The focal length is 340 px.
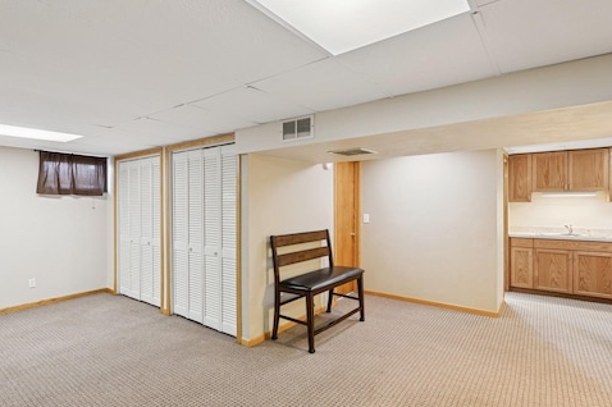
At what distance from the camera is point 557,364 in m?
3.19

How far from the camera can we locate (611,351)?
3479 millimetres

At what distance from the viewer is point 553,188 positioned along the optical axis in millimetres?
5504

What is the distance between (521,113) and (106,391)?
3543 millimetres

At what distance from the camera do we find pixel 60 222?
16.1 ft

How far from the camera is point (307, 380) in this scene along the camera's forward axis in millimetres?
2814

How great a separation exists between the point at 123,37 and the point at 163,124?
5.86 feet

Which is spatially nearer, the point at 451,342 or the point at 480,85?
the point at 480,85

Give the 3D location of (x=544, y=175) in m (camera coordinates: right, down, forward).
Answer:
(3.67, -0.43, 5.56)

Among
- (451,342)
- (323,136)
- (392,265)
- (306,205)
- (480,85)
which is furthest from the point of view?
(392,265)

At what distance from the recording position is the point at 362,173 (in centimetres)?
555

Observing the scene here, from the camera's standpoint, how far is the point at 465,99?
2279 millimetres

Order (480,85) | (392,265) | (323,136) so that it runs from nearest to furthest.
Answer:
(480,85)
(323,136)
(392,265)

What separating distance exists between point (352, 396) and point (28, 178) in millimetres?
5030

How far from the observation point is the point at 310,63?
6.32 ft

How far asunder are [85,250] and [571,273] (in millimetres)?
7344

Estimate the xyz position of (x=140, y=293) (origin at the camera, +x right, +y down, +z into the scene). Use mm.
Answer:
(-2512, 1360, 4976)

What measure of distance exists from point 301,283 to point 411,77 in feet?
7.26

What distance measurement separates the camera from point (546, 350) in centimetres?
349

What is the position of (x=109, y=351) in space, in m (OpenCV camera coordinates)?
(-1.99, 1.49, 3.31)

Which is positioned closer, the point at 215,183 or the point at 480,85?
the point at 480,85

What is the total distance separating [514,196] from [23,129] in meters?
6.85

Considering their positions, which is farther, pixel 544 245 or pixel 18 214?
pixel 544 245
